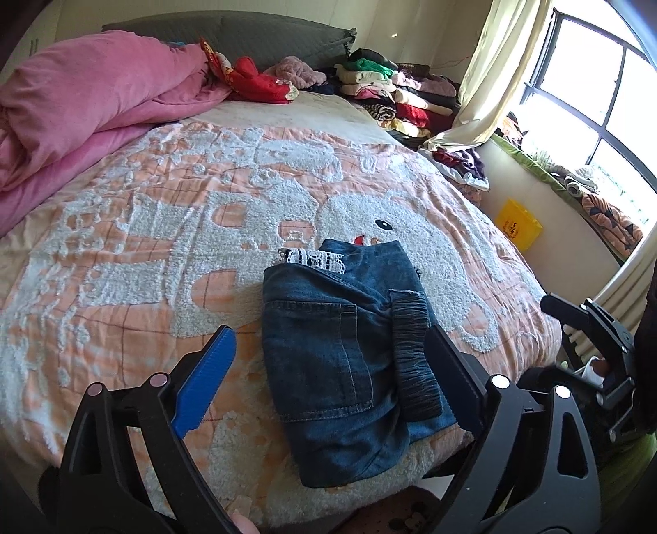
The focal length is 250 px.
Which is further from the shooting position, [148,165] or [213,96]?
[213,96]

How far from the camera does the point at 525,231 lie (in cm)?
126.2

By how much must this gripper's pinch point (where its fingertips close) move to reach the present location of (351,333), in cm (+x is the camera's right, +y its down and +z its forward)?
(2.0, 2.3, 7.0)

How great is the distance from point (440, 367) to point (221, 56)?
4.365 feet

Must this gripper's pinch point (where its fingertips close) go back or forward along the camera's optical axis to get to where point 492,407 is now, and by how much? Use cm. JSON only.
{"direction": "back", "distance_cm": 7.4}

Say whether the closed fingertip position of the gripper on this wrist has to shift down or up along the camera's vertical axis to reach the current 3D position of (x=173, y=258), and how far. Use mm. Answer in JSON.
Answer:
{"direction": "up", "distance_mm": 39}

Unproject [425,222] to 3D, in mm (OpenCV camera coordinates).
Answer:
(192, -77, 463)

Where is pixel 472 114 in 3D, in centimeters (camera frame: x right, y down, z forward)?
(106.6, -108.5, 140.3)

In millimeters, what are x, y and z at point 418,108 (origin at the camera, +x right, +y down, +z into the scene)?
(658, -1108, 1502)

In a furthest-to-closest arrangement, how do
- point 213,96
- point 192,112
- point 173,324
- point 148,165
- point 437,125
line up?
point 437,125, point 213,96, point 192,112, point 148,165, point 173,324

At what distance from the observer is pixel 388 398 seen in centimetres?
16.6

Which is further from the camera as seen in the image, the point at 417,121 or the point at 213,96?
the point at 417,121

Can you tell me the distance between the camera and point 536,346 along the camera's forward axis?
0.31 meters

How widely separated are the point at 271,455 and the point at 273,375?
71mm

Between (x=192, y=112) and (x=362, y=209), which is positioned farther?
(x=192, y=112)

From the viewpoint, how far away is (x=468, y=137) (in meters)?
1.42

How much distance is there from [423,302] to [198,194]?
0.32 m

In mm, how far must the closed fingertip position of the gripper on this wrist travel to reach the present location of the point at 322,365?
60

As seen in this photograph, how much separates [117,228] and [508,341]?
573mm

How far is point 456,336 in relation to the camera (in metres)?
0.28

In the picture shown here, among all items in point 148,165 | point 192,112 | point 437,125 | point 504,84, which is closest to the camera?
point 148,165

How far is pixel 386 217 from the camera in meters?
0.43

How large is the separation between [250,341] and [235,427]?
0.258ft

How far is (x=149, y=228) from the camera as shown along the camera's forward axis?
26.2cm

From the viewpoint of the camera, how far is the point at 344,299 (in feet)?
0.73

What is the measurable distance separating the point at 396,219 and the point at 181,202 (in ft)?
1.15

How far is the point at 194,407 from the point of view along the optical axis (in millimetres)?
67
